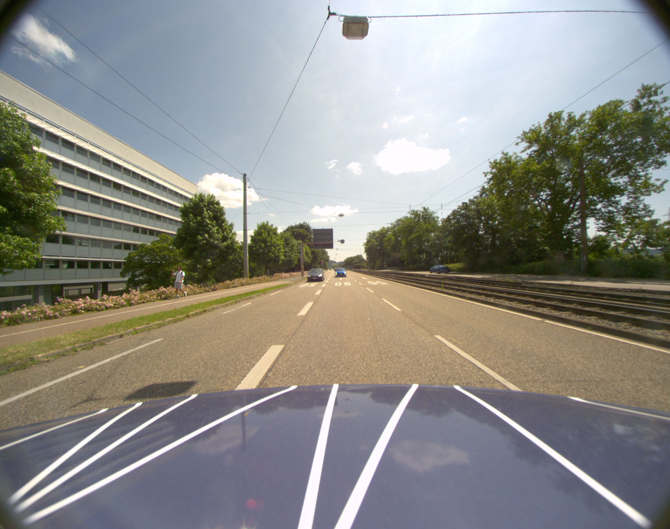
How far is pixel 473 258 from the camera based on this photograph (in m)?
40.3

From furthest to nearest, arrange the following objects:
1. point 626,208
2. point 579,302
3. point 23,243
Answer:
point 626,208 > point 579,302 > point 23,243

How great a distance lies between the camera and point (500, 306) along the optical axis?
8844 millimetres

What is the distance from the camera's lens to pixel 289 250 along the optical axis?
4110 cm

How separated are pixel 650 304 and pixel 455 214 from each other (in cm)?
3168

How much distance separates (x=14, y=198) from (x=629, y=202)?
4139 cm

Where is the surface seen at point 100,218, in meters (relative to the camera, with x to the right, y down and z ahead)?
(-37.82, -7.74, 37.74)

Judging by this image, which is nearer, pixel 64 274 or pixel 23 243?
pixel 23 243

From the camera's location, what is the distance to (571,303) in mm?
9042

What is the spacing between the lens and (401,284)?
2035 cm

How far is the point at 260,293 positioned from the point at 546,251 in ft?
114

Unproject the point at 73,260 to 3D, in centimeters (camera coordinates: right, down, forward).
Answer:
(-3771, -95, 3378)

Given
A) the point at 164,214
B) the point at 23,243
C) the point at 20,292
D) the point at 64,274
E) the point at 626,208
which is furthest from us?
the point at 164,214

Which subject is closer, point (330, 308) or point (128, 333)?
point (128, 333)

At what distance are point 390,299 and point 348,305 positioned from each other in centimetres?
275

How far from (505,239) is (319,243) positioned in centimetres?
2931

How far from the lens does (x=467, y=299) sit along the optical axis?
36.4ft

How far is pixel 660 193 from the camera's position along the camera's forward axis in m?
22.7

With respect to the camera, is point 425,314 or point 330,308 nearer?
point 425,314

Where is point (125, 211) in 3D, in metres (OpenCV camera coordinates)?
(-37.61, -9.82, 41.91)

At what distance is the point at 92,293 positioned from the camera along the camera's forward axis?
45221 millimetres

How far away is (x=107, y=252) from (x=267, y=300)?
42693 mm

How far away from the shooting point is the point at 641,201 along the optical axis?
23.2 meters
